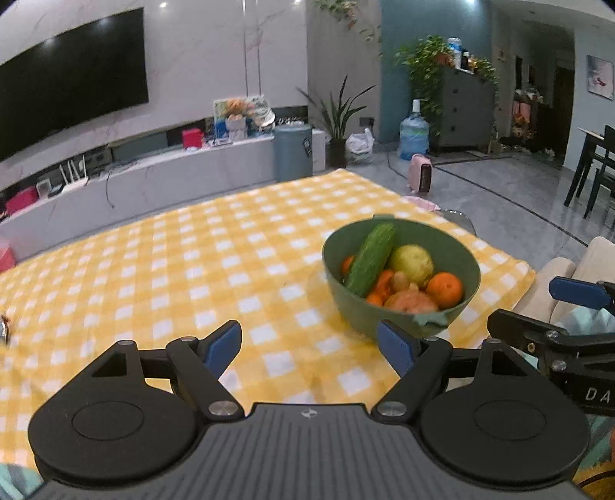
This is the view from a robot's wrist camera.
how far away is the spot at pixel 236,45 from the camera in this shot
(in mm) 1557 millimeters
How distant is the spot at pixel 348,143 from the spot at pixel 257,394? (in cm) 223.5 centimeters
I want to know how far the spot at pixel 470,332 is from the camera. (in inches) 12.9 inches
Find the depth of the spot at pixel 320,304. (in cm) 38.1 centimeters
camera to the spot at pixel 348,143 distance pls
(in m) 2.201 meters
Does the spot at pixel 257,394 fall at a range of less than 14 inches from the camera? Yep
